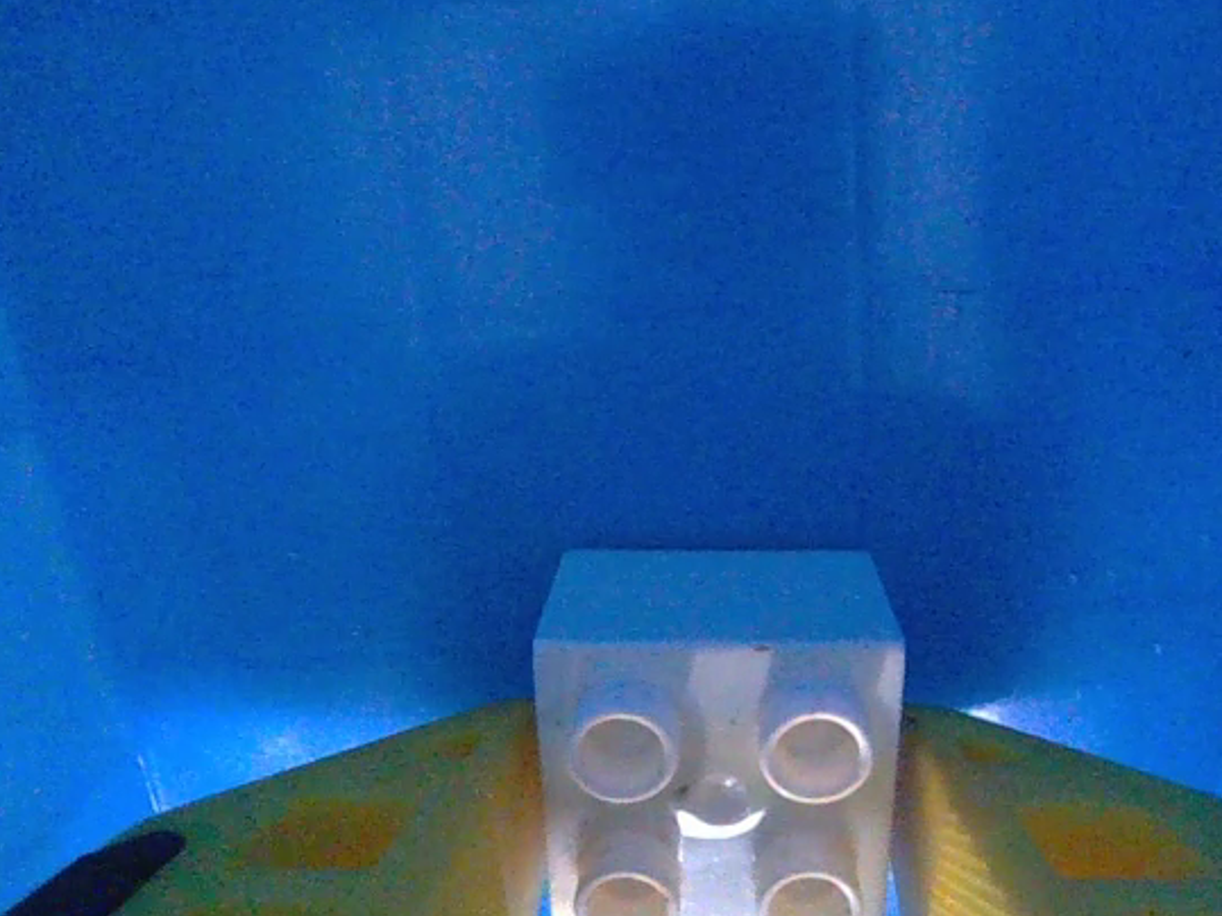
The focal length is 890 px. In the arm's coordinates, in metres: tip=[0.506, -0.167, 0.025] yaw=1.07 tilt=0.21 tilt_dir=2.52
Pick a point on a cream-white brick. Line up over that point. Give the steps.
Cream-white brick: pixel (717, 778)
Going straight down, the gripper lands at: (716, 749)
Gap right in the picture ~ 0.000 m
Gap up in the picture ~ 0.006 m, ignoring height (the point only appears below the landing spot because of the viewpoint)
Picture right, in the arm's axes = (cos(yaw), sin(yaw)) = (cos(1.07), sin(1.07)) = (0.480, 0.877)
Picture up, in the arm's axes = (-sin(yaw), cos(yaw)) = (-0.877, 0.480)
Move = gap right * picture right + gap up * picture up = 0.000 * (0.480, 0.877) + 0.006 * (-0.877, 0.480) = (-0.005, 0.003) m
Target = tip + move = (0.506, -0.167) + (-0.005, 0.003) = (0.501, -0.164) m
Length of the move = sqrt((-0.005)**2 + 0.003**2) = 0.006 m
Lined up already (within 0.02 m)? 0.006 < 0.02, so yes
